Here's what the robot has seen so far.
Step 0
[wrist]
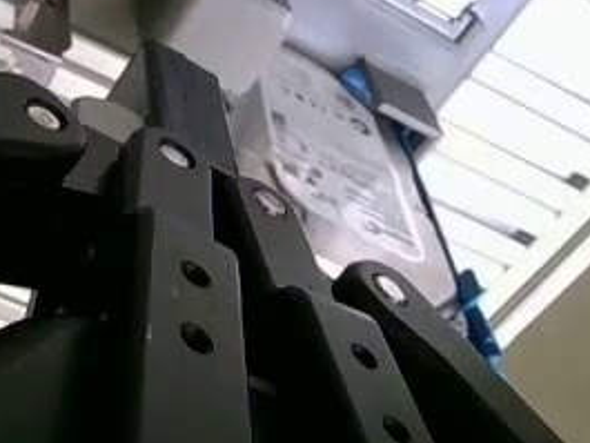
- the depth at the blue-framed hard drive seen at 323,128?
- ~34.2 cm
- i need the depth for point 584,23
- ~40.7 cm
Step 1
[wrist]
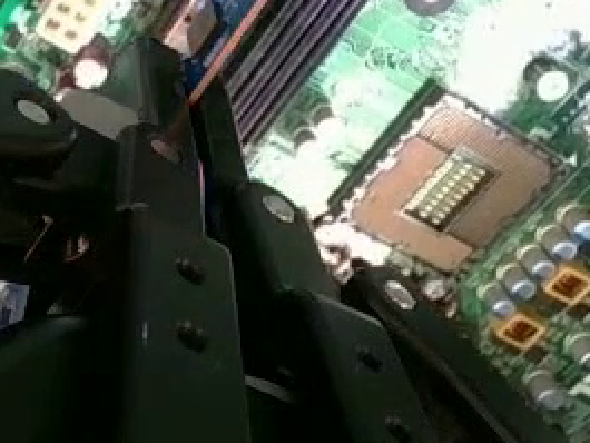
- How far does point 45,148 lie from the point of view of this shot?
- ~10.5 cm
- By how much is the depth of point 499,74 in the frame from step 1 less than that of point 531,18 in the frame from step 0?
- 18.5 cm
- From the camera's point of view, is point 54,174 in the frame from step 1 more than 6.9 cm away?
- yes
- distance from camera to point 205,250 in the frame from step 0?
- ~9.8 cm
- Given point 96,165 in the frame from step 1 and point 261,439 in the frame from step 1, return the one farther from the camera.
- point 96,165 in the frame from step 1
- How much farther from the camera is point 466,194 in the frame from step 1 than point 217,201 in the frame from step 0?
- 10.8 cm
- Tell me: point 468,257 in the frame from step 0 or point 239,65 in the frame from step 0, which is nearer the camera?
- point 239,65 in the frame from step 0
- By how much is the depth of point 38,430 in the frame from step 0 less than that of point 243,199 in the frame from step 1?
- 5.5 cm
